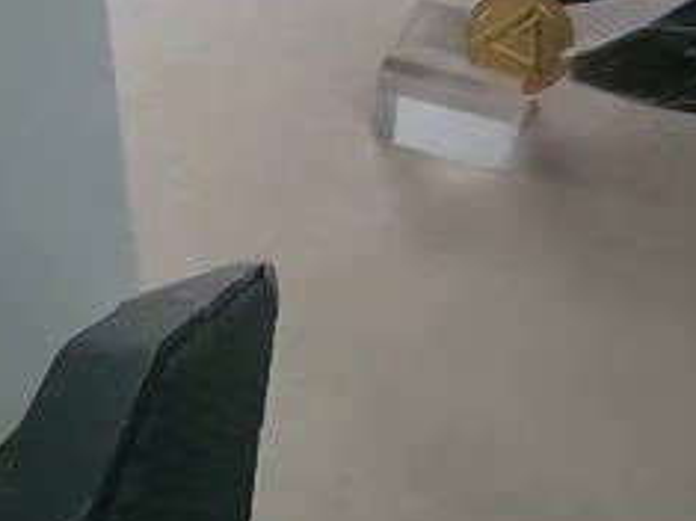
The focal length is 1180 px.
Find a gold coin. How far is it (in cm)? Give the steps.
Position in the image: (516, 22)
Edge pixels: (472, 9), (563, 54)
Apparent size = sqrt((563 - 472)^2 + (54 - 9)^2) = 102 px
Real size ≈ 2.1 cm
Distance from the camera = focal length * real size / apparent size = 1180 * 2.1 / 102 = 24.3 cm
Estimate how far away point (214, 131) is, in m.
0.230
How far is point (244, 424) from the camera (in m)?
0.091
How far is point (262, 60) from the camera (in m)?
0.246
